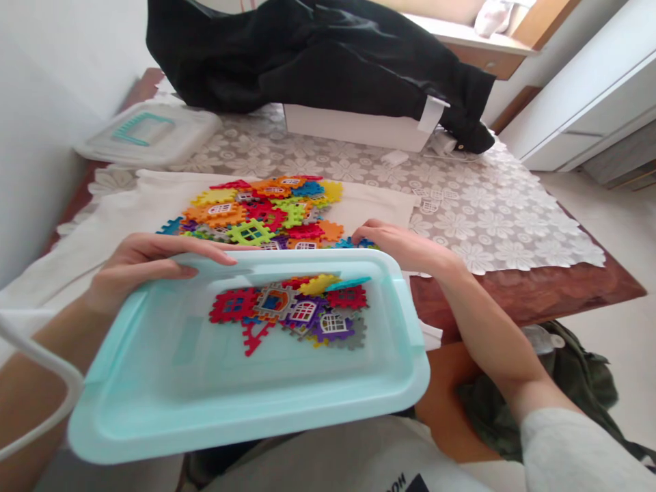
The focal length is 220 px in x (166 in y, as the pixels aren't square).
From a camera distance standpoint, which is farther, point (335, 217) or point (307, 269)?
point (335, 217)

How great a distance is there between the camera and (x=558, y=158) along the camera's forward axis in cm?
170.4

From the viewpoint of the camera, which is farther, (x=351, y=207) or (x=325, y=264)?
(x=351, y=207)

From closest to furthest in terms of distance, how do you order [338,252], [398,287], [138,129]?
[398,287], [338,252], [138,129]

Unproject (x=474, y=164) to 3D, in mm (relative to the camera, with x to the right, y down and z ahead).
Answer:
(402, -296, 534)

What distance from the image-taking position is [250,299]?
302 millimetres

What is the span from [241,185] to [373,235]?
0.816ft

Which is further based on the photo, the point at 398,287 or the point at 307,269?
the point at 307,269

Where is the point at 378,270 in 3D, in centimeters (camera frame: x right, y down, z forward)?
(6.3, 3.9, 25.6)

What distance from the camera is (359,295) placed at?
0.304 metres

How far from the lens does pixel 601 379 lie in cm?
47.0

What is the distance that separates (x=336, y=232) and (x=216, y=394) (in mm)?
292

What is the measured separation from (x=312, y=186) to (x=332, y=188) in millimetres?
41

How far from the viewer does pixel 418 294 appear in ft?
1.123

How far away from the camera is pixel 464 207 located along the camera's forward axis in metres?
0.448

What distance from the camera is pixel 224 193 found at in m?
0.379

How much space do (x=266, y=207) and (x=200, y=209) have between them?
0.095 meters

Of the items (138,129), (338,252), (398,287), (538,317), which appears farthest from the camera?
(138,129)

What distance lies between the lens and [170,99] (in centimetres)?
55.4

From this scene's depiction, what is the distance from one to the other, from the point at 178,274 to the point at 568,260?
662 mm

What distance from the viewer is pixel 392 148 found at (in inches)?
21.00

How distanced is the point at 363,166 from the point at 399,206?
0.167m

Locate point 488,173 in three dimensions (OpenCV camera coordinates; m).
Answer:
(0.432, -0.259, 0.518)
